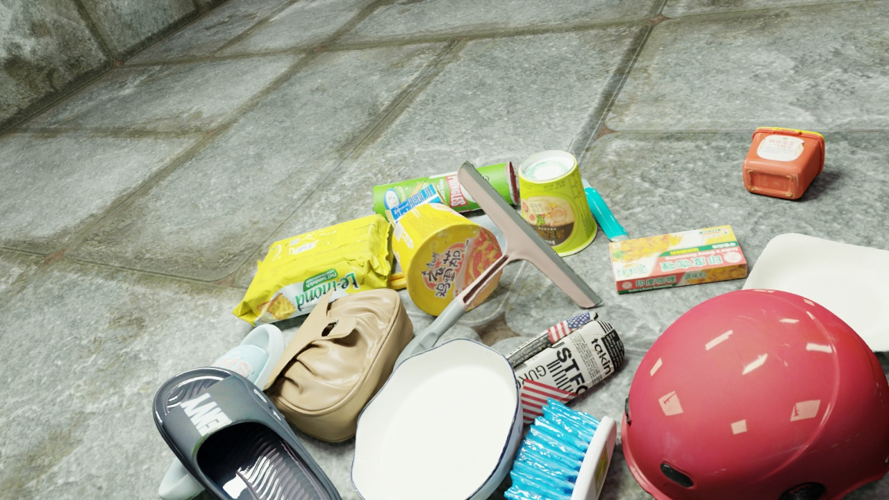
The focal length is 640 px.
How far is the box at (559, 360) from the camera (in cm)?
73.4
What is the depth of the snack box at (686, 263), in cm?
82.0
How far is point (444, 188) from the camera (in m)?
1.009
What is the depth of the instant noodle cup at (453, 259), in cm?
87.0
